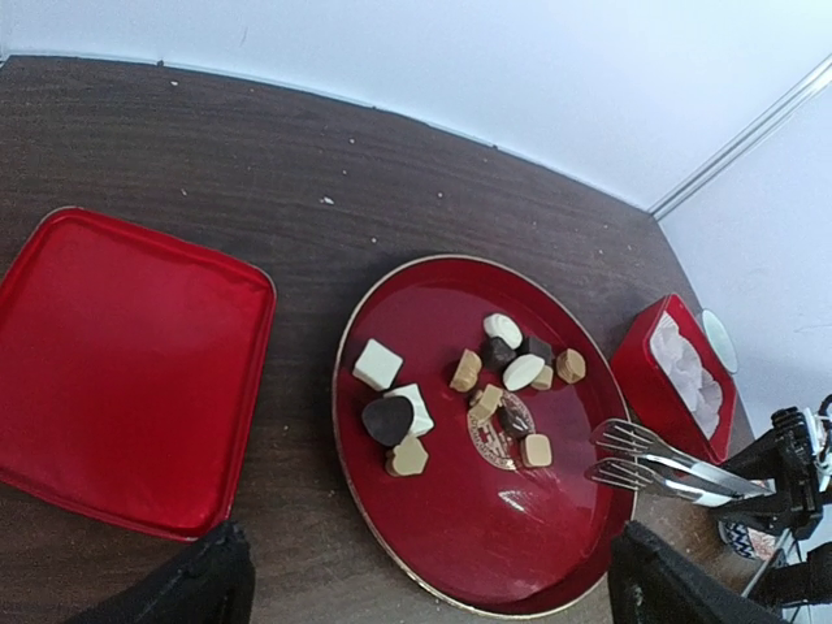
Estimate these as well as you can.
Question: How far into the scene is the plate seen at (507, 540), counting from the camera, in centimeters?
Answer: 29.4

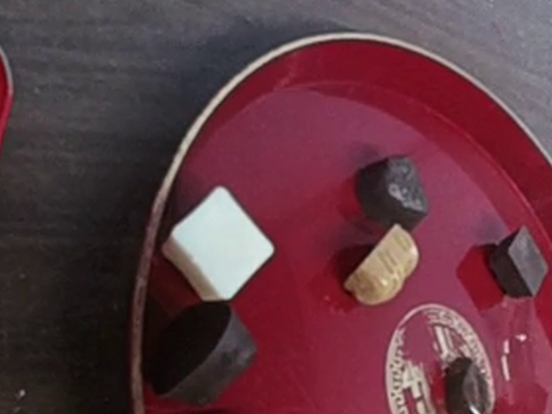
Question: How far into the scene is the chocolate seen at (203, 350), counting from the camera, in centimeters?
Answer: 18.0

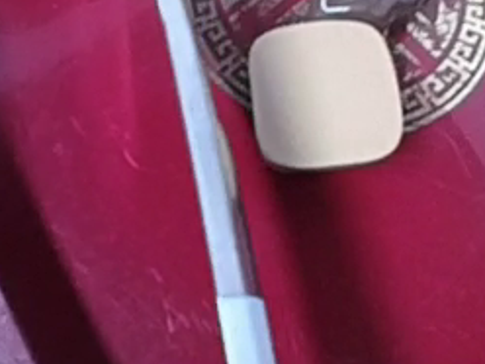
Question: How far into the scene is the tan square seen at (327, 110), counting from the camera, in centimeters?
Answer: 11.3

